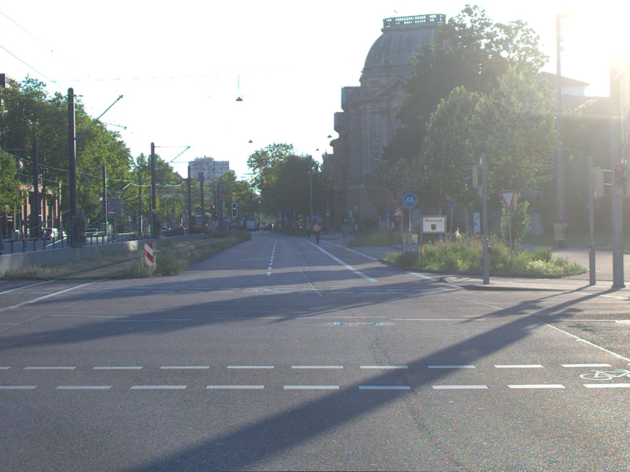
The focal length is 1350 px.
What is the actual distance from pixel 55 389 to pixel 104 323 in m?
8.25

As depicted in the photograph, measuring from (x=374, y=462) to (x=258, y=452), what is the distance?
2.86 ft

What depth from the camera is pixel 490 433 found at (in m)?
9.98

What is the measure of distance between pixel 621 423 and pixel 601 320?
10.8m

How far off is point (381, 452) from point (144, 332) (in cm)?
1058

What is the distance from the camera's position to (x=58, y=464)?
28.4ft

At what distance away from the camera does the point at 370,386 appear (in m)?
12.7

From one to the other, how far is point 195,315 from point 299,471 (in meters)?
14.5

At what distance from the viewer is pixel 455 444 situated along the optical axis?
9.55m

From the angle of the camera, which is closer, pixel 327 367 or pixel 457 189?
pixel 327 367

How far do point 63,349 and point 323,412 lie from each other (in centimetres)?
629

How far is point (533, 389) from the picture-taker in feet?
41.1

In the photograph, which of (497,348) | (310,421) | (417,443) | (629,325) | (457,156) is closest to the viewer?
(417,443)

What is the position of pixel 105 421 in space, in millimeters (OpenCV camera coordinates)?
(-1645, 1446, 10601)

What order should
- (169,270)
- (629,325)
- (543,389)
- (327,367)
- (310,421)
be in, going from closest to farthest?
(310,421), (543,389), (327,367), (629,325), (169,270)

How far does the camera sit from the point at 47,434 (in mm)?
9880

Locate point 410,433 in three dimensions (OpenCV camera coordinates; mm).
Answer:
(698, 1434, 9850)

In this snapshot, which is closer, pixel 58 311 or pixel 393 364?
pixel 393 364

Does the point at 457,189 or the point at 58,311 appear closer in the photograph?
the point at 58,311

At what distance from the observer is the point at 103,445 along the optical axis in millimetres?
9330

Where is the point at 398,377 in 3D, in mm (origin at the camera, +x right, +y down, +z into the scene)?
(837, 1412, 13532)

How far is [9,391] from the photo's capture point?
12.4 meters

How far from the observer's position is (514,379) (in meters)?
13.4
